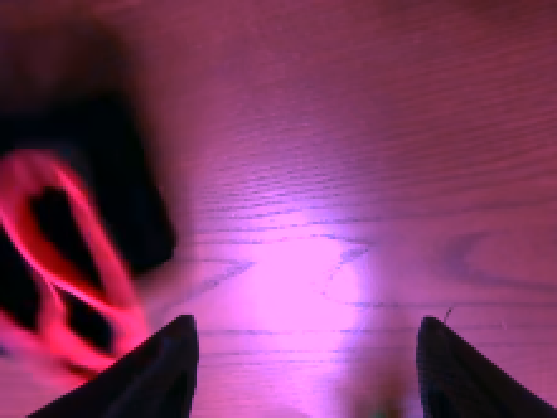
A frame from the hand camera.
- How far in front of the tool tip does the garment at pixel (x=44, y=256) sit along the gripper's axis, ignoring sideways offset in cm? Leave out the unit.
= 13.7
